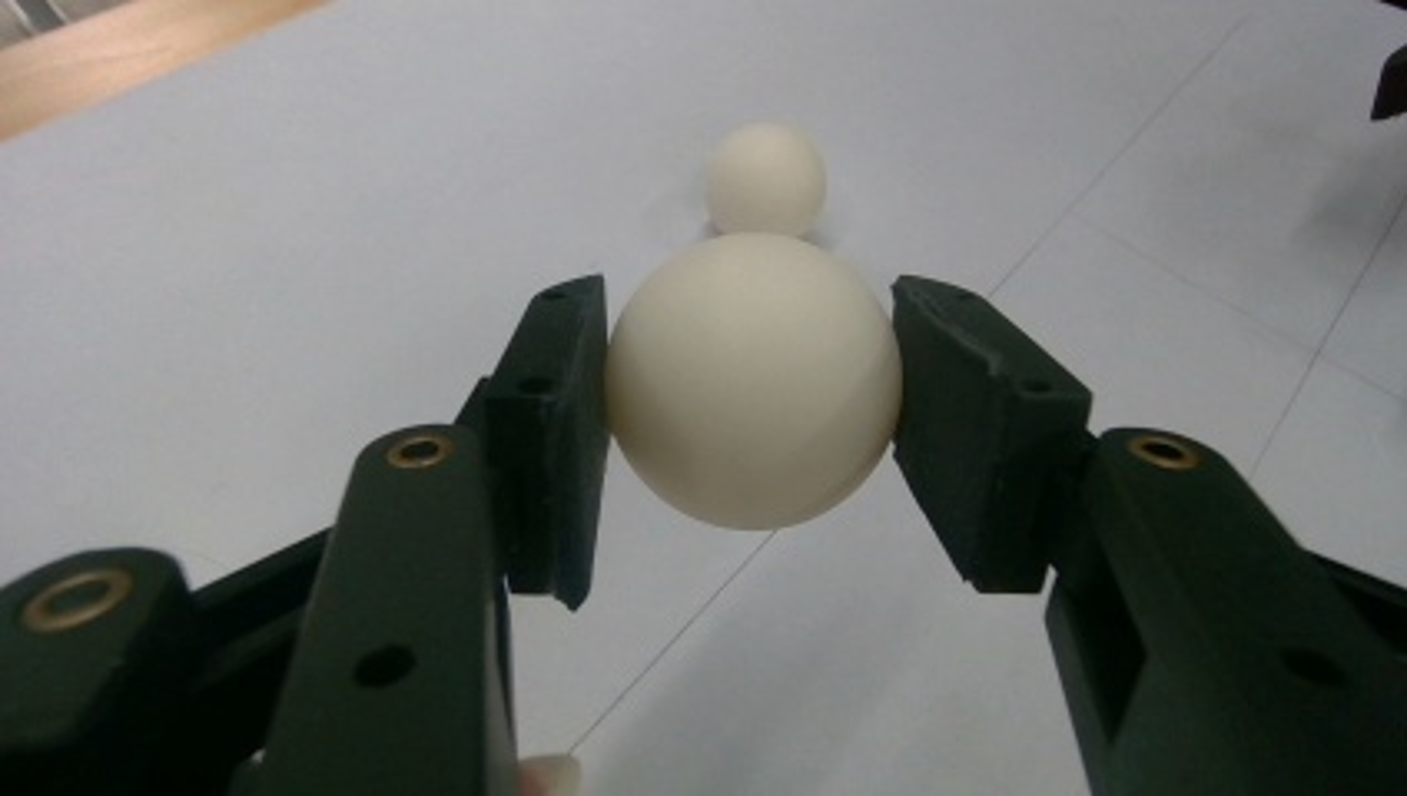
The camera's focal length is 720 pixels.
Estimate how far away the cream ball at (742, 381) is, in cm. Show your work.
Real span ≈ 4.3 cm
Edge pixels: (608, 381), (900, 381)
Apparent span = 900 − 608 = 292 px
Distance = focal length × real span / apparent span = 720 × 4.3 / 292 = 10.6 cm
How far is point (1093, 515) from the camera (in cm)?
7.5
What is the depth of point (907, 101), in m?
0.298
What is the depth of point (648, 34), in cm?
31.5
